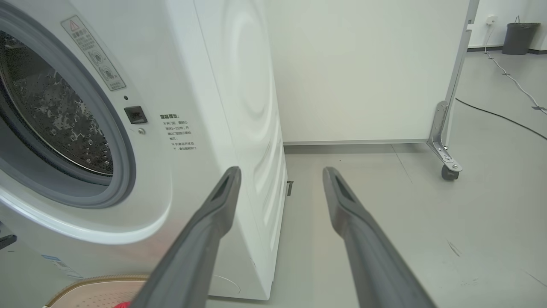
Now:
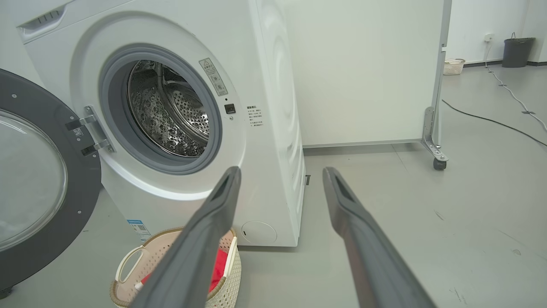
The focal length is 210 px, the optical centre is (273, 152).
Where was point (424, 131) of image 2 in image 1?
[432, 130]
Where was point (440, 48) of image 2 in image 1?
[465, 25]
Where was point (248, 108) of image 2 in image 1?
[162, 117]
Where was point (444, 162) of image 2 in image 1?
[457, 173]
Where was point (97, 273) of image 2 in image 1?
out of view
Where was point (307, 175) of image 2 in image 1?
[290, 181]
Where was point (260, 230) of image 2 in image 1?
[217, 282]
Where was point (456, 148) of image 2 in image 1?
[465, 150]
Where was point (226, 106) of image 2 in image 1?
[128, 110]
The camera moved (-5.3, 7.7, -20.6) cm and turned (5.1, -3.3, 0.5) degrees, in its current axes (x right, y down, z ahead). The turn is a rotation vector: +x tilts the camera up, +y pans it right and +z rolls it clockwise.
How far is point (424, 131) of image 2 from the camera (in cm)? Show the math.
In image 1: (432, 130)
Lens distortion: small
Corrected for the turn = (432, 130) rotated by (-5.1, 3.3, -0.5) degrees = (451, 147)
Disparity in x = 451 - 424 = 27 px
Pixels from centre = 451 - 273 = 178 px
Depth = (focal length * move right - pixels from centre * move ahead) / disparity = (210 * (-5.3) - 178 * (-20.6)) / 27 = (-1113 - (-3666.8)) / 27 = 2553.8 / 27 = 94.6 cm
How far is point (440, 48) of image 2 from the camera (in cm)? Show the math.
In image 1: (465, 25)
Lens distortion: too large to triangulate
Depth ~ 78.3 cm
